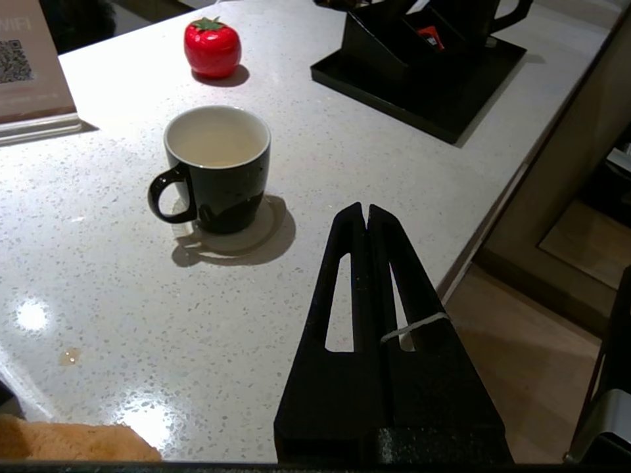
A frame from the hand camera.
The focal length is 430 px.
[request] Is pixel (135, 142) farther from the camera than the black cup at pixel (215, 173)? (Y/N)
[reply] Y
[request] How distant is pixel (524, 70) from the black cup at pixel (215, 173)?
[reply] ~0.623 meters
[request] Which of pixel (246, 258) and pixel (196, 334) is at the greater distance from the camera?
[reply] pixel (246, 258)
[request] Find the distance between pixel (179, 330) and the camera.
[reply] ~0.357 meters
